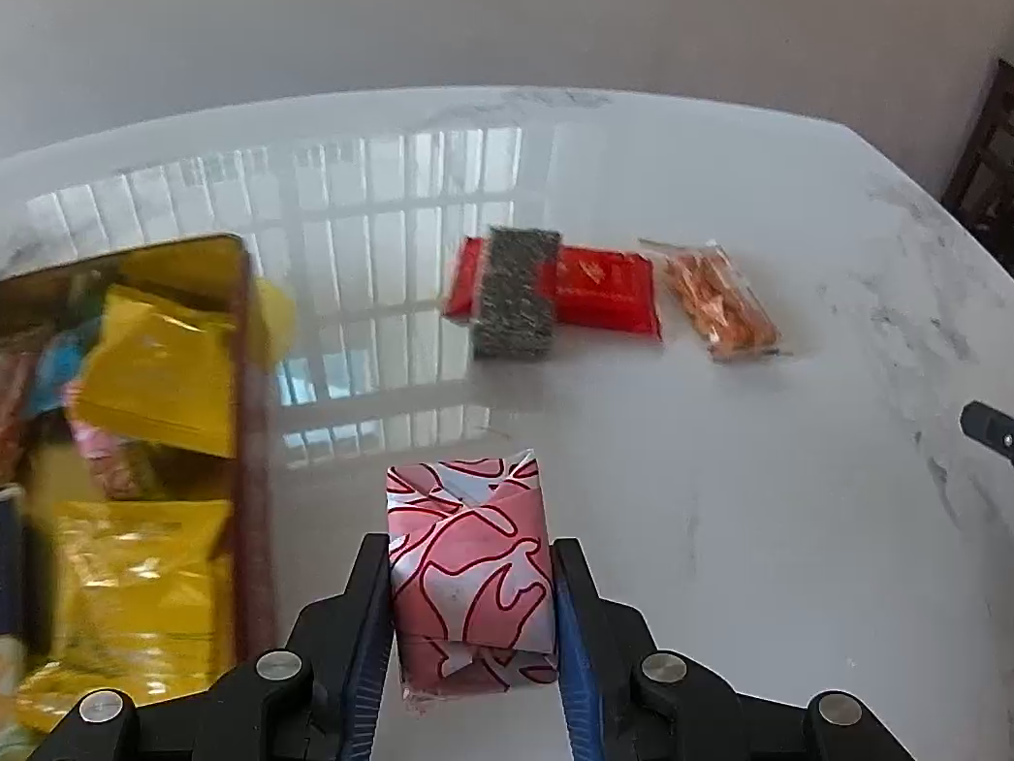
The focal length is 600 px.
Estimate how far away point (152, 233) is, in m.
0.336
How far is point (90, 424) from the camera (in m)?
0.181
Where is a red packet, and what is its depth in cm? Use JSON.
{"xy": [607, 294], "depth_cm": 28.8}
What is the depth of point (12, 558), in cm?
16.9
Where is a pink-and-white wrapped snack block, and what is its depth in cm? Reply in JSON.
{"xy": [470, 574], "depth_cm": 10.5}
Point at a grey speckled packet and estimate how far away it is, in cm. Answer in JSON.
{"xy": [515, 294], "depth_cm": 25.6}
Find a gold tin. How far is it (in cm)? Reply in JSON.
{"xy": [234, 420], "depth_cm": 17.8}
